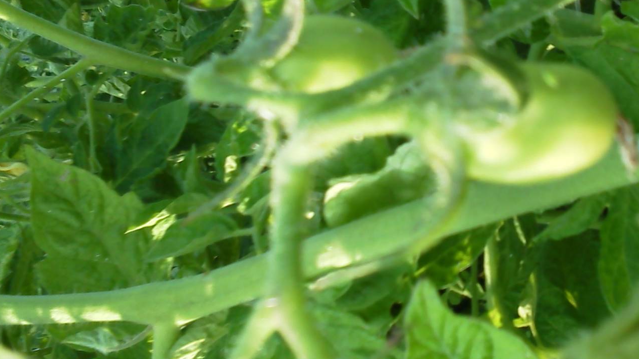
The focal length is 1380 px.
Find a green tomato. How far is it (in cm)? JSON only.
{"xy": [546, 129], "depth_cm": 14.3}
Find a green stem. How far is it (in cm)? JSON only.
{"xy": [16, 109], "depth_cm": 28.3}
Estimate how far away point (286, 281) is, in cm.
14.4
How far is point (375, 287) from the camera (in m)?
0.226
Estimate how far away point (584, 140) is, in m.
0.146
